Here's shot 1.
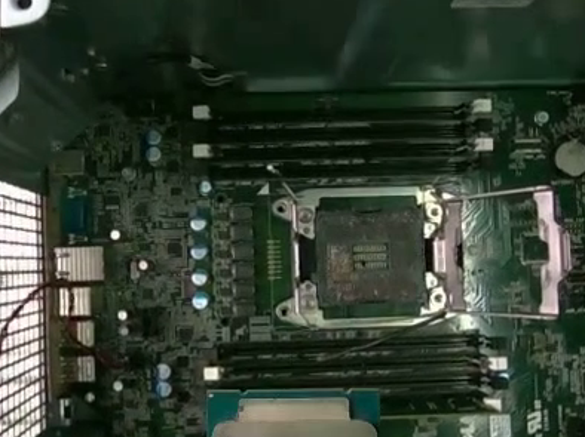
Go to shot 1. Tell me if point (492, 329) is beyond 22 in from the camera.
Nope
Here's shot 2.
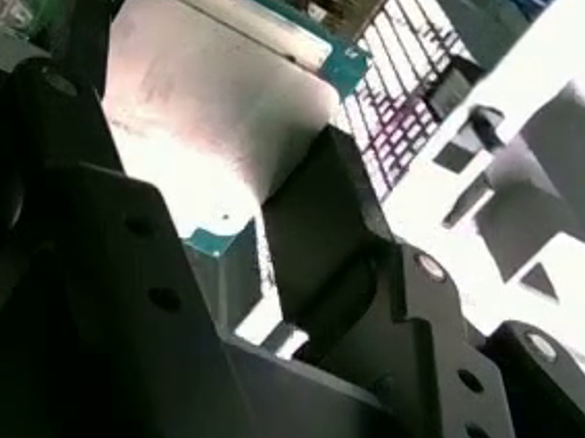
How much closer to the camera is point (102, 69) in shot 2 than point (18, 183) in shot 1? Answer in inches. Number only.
4.7
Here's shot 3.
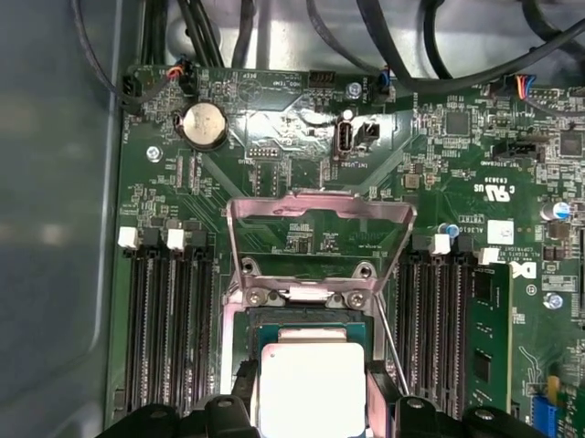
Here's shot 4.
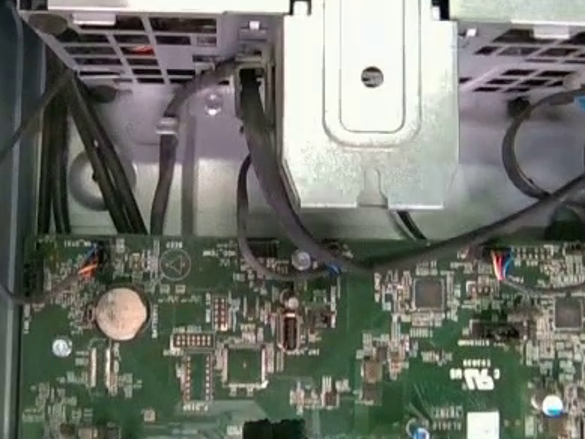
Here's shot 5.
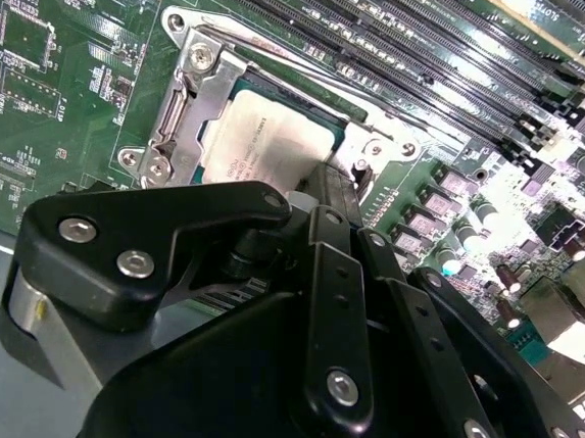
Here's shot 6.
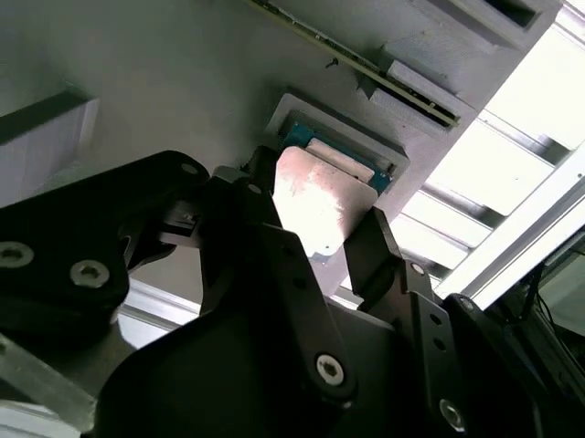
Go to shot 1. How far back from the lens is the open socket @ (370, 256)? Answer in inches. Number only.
12.7
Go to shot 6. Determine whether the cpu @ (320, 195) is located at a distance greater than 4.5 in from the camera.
Yep
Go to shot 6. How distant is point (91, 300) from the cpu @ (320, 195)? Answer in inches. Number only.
3.9
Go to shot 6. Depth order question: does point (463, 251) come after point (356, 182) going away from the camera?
Yep
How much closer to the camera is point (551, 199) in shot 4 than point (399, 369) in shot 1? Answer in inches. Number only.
3.1
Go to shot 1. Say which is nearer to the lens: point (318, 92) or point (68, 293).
point (68, 293)
